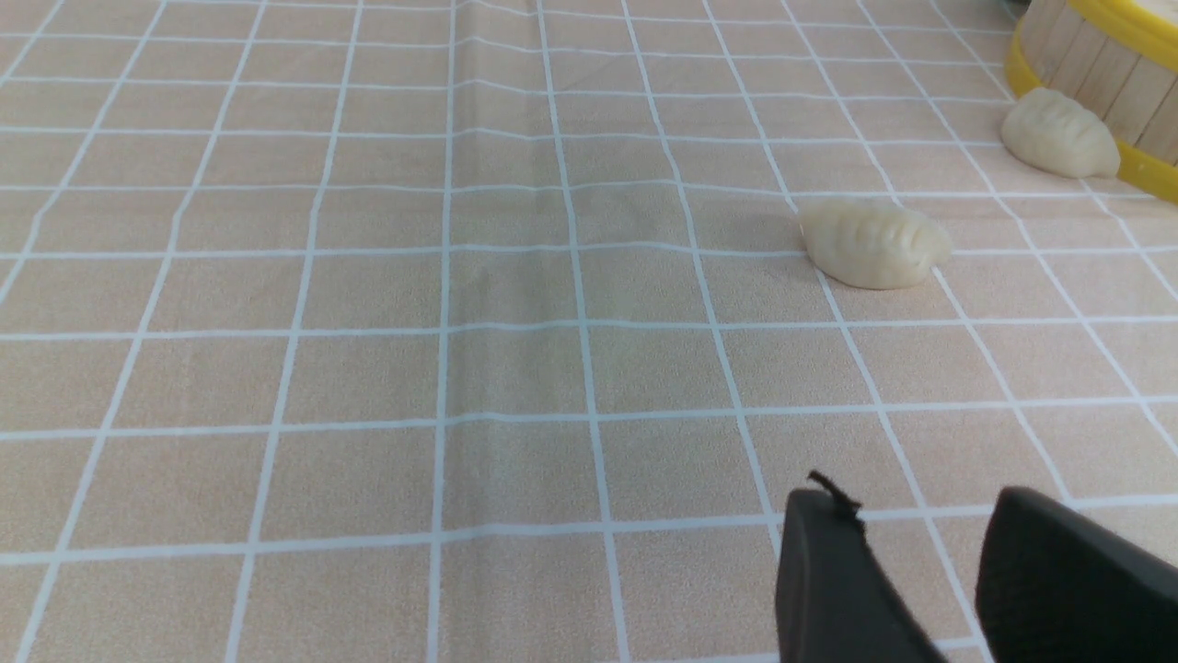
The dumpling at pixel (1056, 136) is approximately 3.3 centimeters in width.
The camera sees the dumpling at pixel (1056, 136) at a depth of 37.9 centimeters.
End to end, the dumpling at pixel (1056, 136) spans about 5.5 centimeters.
